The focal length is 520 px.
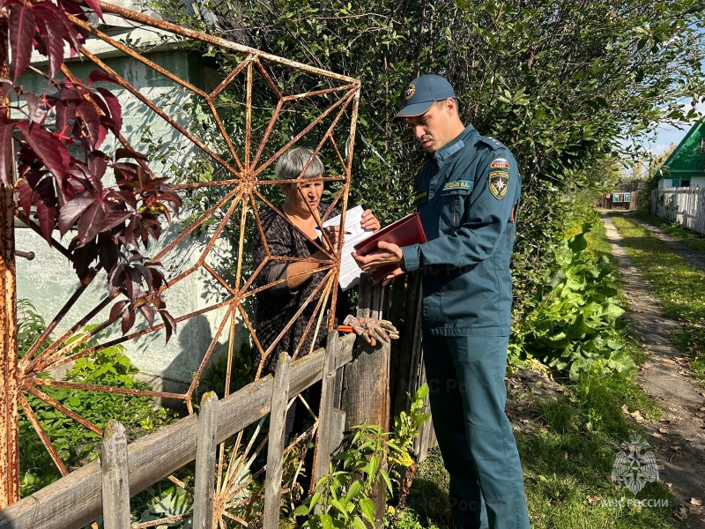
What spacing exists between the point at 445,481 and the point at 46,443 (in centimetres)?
261

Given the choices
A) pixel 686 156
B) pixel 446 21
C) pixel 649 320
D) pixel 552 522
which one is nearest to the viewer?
pixel 552 522

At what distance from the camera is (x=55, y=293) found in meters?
4.77

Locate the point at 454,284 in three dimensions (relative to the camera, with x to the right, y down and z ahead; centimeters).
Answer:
(48, 9, 245)

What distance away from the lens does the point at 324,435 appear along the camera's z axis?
7.57 feet

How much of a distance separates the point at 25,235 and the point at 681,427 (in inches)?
233

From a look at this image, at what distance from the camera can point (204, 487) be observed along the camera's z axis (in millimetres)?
1562

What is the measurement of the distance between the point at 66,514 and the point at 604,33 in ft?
13.8

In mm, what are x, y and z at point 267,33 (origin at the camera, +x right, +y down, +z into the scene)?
(-616, -1675, 3770)

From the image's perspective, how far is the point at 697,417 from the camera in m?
4.33

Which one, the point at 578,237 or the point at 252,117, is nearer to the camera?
the point at 252,117

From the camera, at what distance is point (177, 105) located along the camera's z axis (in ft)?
12.5

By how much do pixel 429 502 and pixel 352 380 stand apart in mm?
1083

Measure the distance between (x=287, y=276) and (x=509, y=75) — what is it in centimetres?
243

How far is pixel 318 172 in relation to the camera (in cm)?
271

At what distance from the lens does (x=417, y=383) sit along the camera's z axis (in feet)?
10.6

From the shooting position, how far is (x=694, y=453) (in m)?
3.78

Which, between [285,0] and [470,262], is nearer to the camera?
[470,262]

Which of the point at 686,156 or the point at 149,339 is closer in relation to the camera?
the point at 149,339

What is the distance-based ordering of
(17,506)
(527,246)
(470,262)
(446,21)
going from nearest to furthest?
(17,506), (470,262), (446,21), (527,246)

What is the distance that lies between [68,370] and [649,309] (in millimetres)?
7540

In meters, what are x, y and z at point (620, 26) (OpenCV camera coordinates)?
(1.84, -1.63, 3.57)

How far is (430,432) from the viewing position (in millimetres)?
3537
